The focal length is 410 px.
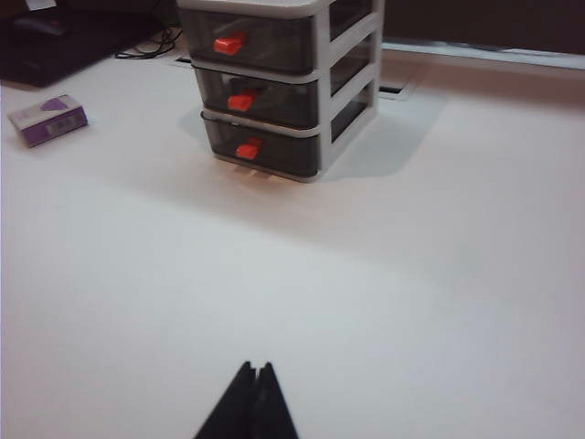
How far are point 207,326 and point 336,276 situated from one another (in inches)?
3.88

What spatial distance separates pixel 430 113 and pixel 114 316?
0.38 meters

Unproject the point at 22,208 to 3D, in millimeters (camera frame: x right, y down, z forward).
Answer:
(-266, -10, 403)

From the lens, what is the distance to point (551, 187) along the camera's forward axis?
36.3 cm

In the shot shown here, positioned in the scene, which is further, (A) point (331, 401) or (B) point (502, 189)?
(B) point (502, 189)

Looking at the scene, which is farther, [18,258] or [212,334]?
[18,258]

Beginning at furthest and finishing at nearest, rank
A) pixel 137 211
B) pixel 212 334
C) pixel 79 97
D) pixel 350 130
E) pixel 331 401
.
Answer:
pixel 79 97 > pixel 350 130 > pixel 137 211 > pixel 212 334 > pixel 331 401

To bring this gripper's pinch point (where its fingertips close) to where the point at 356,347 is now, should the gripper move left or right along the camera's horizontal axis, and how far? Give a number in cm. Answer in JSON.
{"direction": "right", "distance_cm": 4.6}

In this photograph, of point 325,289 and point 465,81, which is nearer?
point 325,289

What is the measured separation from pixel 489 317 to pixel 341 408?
0.378 ft

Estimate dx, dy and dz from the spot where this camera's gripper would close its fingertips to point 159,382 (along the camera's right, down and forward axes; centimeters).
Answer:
(-7.6, 6.4, 16.2)

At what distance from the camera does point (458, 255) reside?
315 mm

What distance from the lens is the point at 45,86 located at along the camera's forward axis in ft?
2.05

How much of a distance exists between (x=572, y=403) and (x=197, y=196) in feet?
1.06

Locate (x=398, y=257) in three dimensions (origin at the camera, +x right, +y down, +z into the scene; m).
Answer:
(0.077, 0.030, 0.318)

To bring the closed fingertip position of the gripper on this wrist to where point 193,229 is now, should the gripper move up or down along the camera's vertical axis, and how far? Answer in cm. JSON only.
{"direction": "up", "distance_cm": 2.8}

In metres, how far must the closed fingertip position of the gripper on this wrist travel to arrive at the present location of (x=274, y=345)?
0.18

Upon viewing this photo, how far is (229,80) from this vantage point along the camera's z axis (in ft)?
1.19

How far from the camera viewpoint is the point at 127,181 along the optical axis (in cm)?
42.4

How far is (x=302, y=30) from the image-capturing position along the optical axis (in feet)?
1.00

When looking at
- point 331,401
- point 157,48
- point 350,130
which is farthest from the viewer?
point 157,48

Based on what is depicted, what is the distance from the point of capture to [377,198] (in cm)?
37.2

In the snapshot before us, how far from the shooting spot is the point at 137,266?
0.33 meters

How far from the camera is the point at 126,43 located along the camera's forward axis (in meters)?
0.72

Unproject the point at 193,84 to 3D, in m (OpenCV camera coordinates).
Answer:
(-0.147, -0.188, 0.588)

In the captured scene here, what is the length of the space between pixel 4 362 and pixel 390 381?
25.2cm

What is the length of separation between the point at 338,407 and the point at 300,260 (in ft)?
0.38
